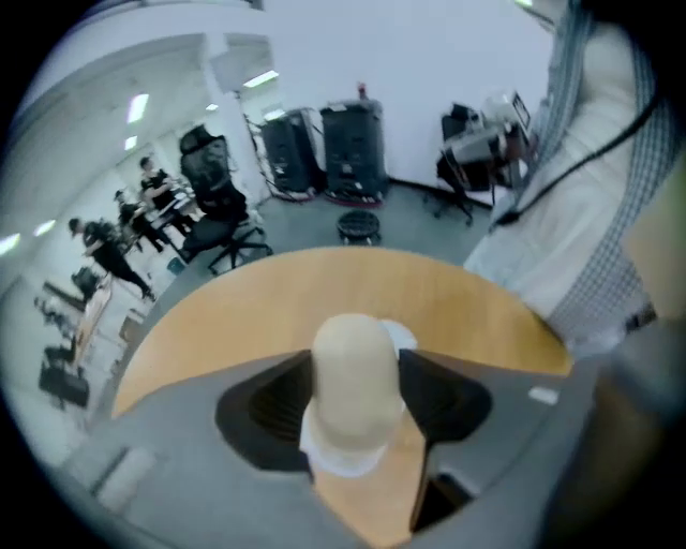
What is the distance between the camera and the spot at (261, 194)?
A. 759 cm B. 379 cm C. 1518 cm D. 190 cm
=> D
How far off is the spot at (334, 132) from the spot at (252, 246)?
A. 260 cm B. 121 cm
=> B
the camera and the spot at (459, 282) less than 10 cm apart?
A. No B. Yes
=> A
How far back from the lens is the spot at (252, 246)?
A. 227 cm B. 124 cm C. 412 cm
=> B
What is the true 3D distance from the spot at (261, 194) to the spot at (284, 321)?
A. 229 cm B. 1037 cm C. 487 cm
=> A
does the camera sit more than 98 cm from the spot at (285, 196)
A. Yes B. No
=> A
